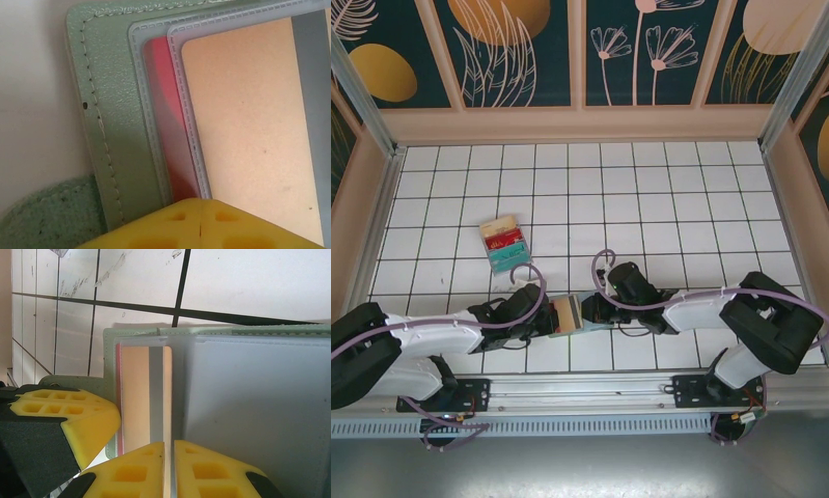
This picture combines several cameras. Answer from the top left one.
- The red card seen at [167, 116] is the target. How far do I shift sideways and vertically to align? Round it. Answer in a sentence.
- The planar move that aligns the end effector with the red card seen at [167, 116] is 1cm left and 3cm up.
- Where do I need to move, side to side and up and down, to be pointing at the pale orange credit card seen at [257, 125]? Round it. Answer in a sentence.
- In the plane normal to the approach direction, the tool must move to align with the pale orange credit card seen at [257, 125] by 2cm right and 2cm up.
